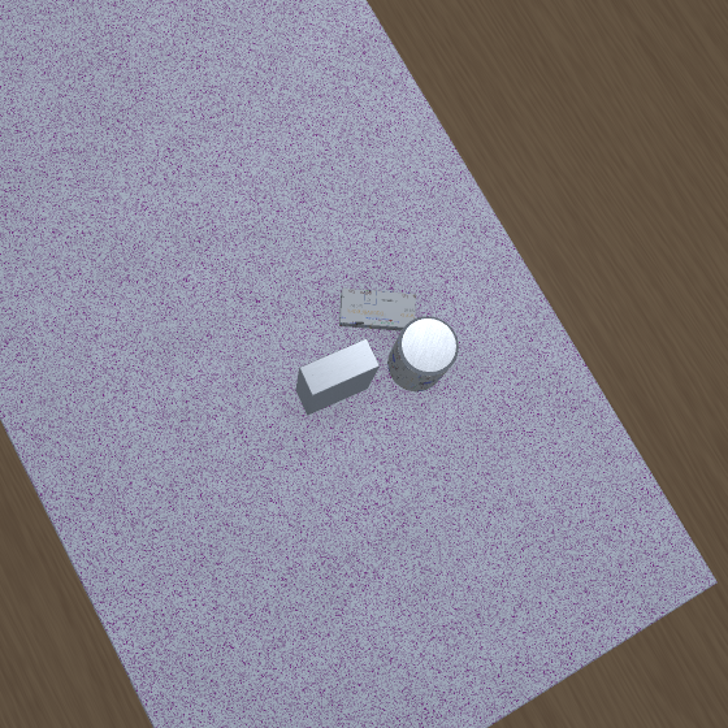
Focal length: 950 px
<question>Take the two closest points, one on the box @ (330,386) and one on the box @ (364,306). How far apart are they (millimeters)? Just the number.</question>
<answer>49</answer>
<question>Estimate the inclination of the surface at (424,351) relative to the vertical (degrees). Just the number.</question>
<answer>90</answer>
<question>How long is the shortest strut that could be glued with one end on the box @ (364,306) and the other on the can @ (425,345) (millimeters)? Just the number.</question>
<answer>7</answer>
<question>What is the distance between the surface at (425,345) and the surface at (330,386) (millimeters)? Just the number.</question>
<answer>133</answer>
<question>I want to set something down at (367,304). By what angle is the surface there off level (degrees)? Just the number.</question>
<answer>0</answer>
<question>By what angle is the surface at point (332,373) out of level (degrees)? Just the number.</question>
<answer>0</answer>
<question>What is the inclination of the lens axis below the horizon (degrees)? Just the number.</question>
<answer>76</answer>
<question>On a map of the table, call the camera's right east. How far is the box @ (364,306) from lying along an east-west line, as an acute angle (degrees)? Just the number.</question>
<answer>3</answer>
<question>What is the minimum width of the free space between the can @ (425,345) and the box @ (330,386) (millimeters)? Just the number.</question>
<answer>34</answer>
